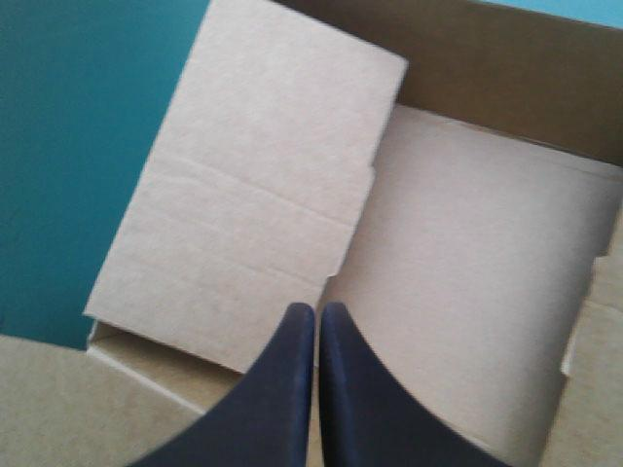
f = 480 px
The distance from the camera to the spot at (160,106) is 14.8 inches.
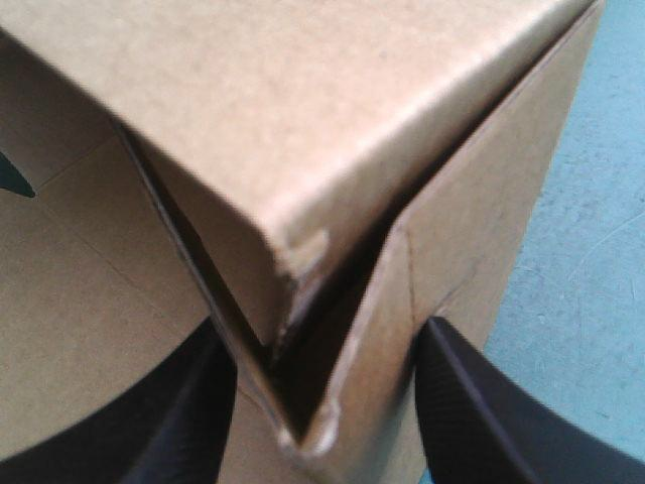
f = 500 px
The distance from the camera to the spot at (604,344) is 9.4 inches.
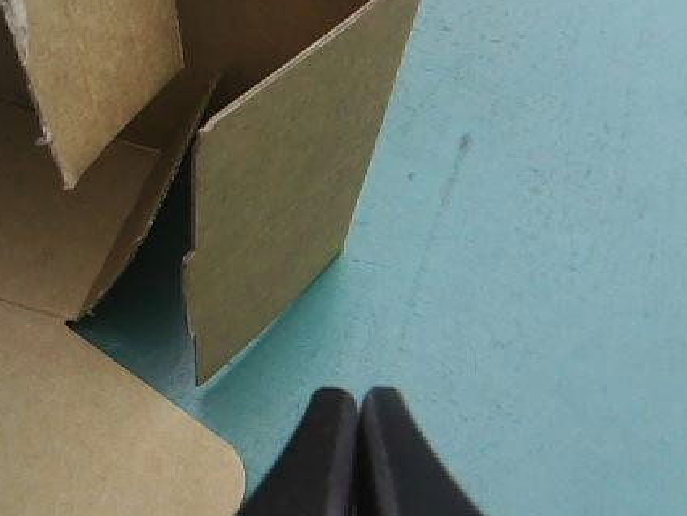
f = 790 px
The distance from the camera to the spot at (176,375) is 13.7 inches.
